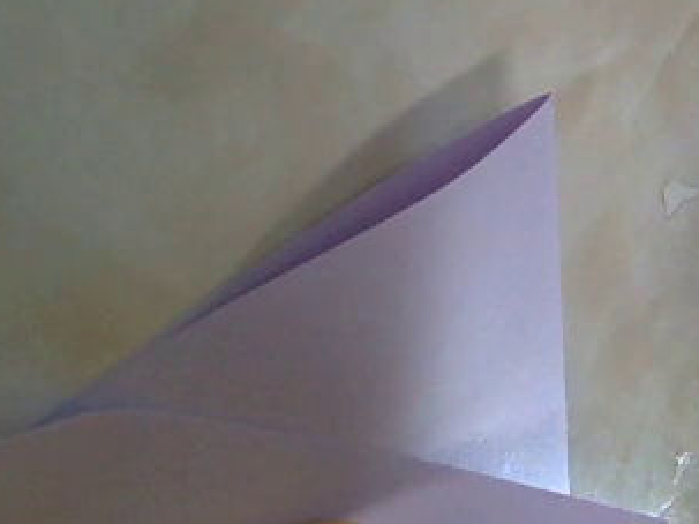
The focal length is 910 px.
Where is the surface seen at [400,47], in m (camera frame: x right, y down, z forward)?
(0.005, -0.021, 0.088)

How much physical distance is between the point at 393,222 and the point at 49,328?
38 millimetres

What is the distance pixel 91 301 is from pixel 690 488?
0.171 m

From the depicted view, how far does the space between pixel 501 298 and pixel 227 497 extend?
0.046m

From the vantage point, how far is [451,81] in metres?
0.095

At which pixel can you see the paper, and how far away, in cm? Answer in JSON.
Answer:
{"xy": [418, 347], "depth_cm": 10.4}

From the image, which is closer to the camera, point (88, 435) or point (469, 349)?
point (88, 435)

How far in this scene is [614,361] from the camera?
14.9 centimetres

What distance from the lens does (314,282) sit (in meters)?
0.088

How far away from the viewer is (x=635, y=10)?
122 mm

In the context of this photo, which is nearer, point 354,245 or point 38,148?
point 38,148

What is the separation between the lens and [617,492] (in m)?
0.166

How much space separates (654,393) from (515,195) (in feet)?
0.248

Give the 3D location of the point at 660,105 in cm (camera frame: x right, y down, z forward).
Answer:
(4.8, -2.4, 13.6)

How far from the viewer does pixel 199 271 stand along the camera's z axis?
77 millimetres

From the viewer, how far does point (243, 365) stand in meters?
0.084

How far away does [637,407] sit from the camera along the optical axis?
0.535ft

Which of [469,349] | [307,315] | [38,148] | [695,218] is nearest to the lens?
[38,148]
